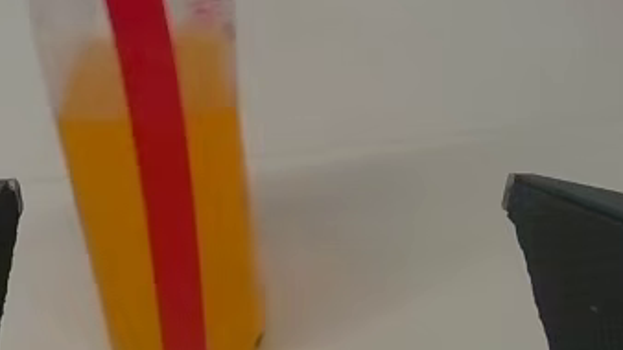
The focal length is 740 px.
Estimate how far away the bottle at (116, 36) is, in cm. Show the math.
True size: about 4.1 cm
Endpoints: (36, 44), (234, 26)
Size in the image = sqrt((234 - 36)^2 + (44 - 26)^2) = 199 px
Distance = focal length * true size / size in the image = 740 * 4.1 / 199 = 15.2 cm
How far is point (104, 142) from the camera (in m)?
0.162
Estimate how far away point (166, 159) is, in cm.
16.3
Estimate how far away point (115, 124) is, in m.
0.159
